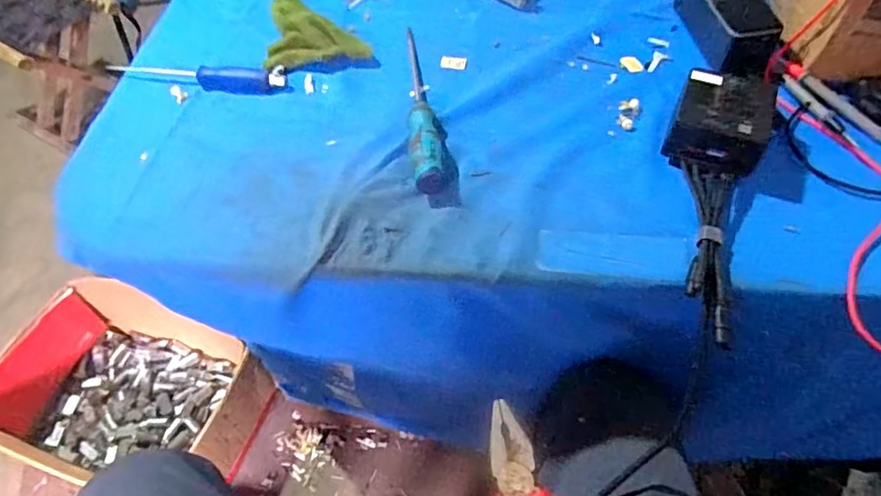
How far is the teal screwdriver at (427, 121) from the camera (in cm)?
53.3
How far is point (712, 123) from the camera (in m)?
0.464
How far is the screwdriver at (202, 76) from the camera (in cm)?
56.3
